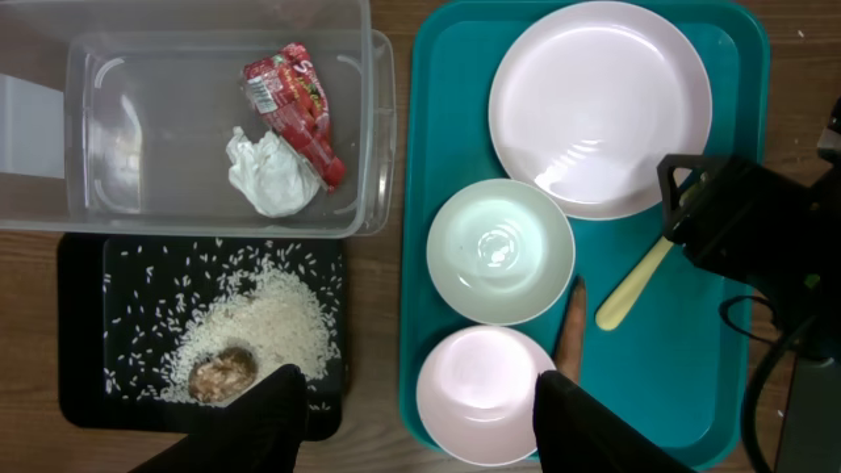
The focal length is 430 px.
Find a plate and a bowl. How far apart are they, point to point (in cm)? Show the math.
Plate: pixel (599, 107), depth ≈ 38.0 cm
Bowl: pixel (501, 243), depth ≈ 38.3 cm
Offset across the image ≈ 15.0 cm
Depth offset = 38.3 - 38.0 = 0.3 cm
Total distance = √(offset across the image² + depth offset²) = √(15.0² + 0.3²) = 15.0 cm
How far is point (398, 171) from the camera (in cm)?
39.8
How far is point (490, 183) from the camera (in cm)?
34.6
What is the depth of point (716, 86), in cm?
37.5
